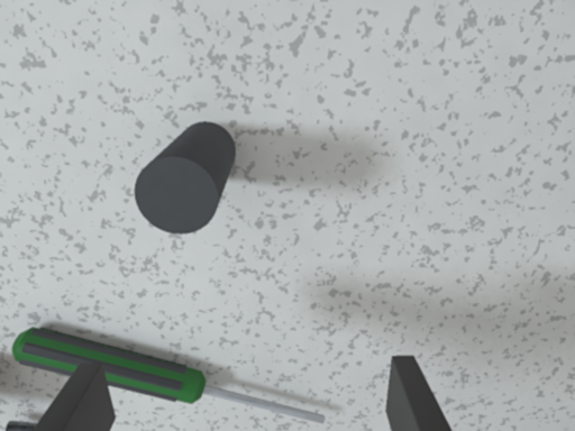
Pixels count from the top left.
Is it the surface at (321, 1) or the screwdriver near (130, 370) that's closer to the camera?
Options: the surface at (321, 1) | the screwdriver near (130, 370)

the surface at (321, 1)

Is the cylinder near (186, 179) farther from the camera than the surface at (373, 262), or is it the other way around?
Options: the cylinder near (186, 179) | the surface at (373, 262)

the surface at (373, 262)

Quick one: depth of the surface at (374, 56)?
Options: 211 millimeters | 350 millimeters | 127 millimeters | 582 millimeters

127 millimeters

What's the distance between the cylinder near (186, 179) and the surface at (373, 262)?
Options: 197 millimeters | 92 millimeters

92 millimeters

